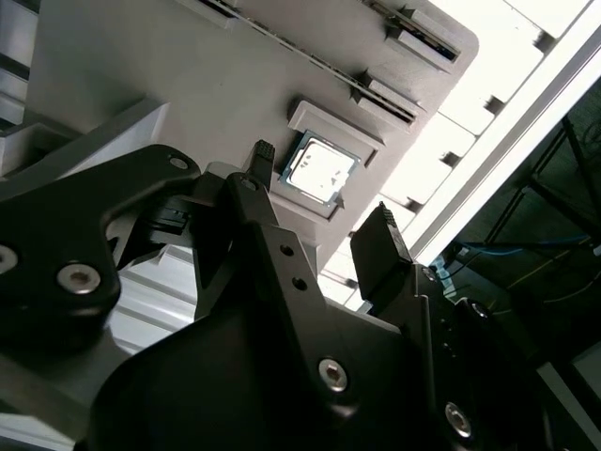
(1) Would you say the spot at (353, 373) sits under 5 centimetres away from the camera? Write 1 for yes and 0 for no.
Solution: 0
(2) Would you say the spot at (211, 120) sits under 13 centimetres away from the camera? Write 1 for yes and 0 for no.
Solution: 0
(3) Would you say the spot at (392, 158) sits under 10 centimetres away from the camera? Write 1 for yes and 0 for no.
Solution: 0
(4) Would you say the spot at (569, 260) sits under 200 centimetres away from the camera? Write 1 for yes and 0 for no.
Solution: 1
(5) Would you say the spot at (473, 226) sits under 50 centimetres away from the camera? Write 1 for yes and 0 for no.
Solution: 0
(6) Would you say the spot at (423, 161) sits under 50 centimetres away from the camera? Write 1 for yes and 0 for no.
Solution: 1
